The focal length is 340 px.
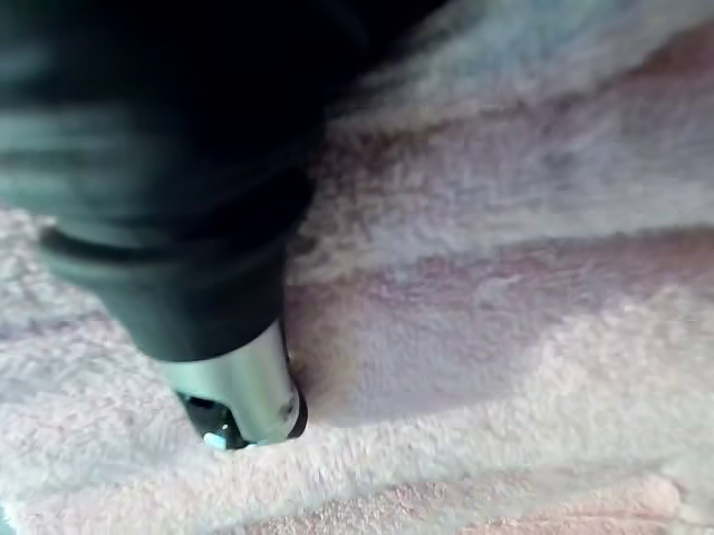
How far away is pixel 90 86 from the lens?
0.089m

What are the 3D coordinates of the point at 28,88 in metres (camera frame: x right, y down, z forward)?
(-0.085, -0.051, 0.087)

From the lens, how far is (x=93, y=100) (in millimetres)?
91

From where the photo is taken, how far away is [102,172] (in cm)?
10.3

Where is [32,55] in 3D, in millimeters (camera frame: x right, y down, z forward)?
(-80, -57, 83)

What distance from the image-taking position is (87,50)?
0.279ft

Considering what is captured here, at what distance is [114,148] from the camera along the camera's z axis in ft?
0.325

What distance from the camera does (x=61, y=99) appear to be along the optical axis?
0.090 m

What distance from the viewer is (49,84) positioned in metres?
0.087

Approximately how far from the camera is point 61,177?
10.4 cm

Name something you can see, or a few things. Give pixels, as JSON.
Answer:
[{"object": "pink cloth", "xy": [502, 279]}]
